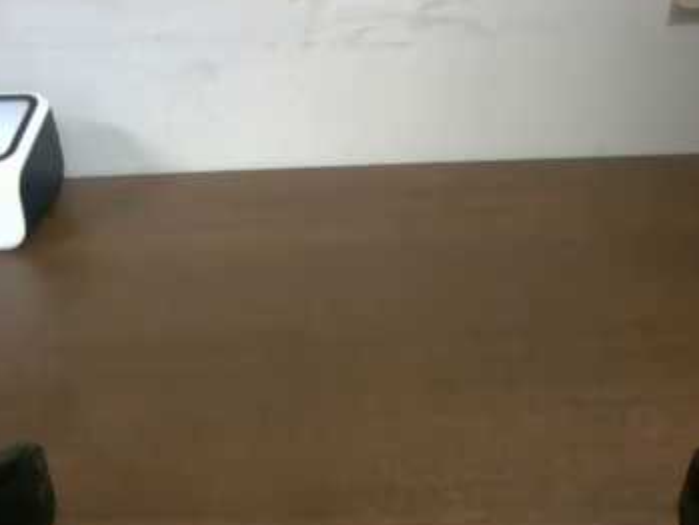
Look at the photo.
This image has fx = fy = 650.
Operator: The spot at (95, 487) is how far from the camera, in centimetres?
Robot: Approximately 31.0 cm
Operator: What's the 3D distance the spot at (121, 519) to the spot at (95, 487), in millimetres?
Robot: Approximately 25 mm
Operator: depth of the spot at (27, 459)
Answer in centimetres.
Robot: Approximately 9.0 cm
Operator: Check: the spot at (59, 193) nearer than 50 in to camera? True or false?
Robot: True
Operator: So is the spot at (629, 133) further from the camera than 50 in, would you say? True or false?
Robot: False
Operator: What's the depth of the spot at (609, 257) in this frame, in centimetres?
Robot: Approximately 48.1 cm
